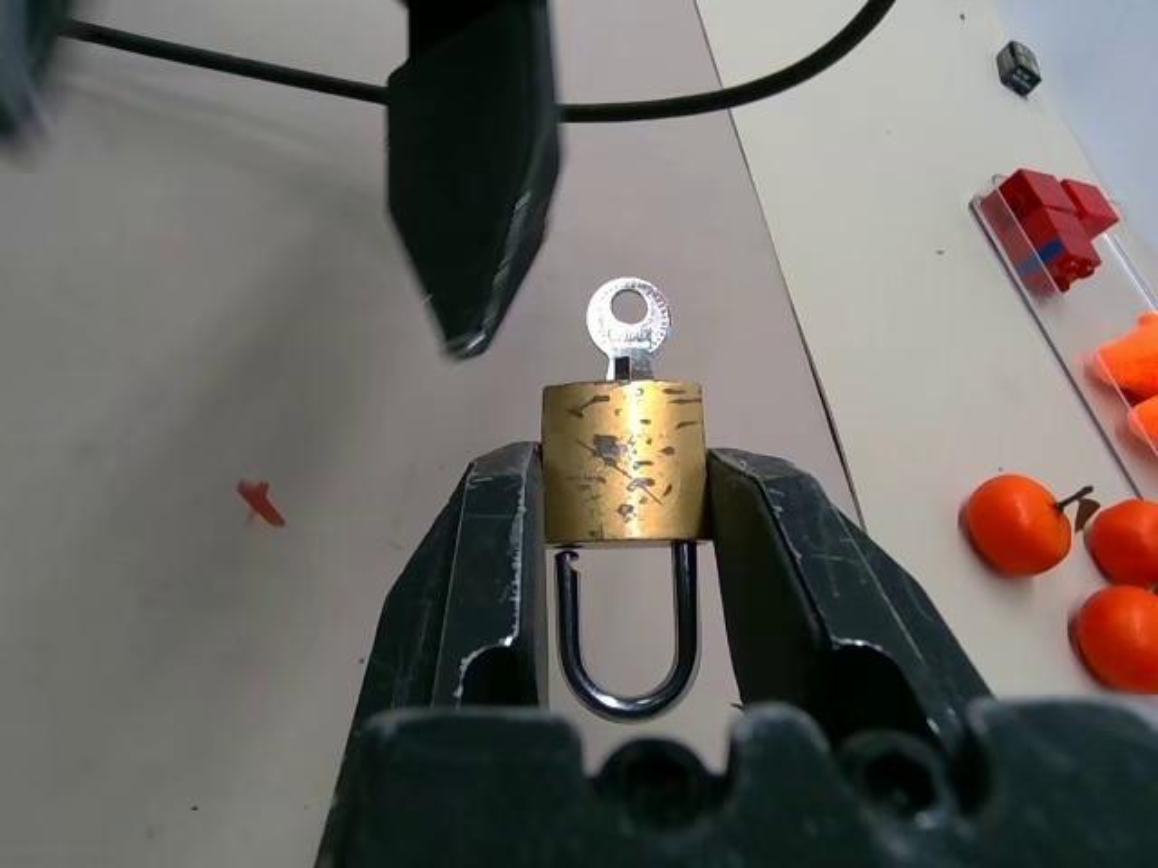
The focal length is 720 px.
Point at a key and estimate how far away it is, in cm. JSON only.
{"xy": [628, 328], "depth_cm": 11.3}
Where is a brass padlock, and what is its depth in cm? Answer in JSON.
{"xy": [625, 458], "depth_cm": 9.8}
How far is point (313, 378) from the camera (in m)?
0.210
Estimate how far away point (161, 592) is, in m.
0.168
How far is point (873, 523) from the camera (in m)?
0.280
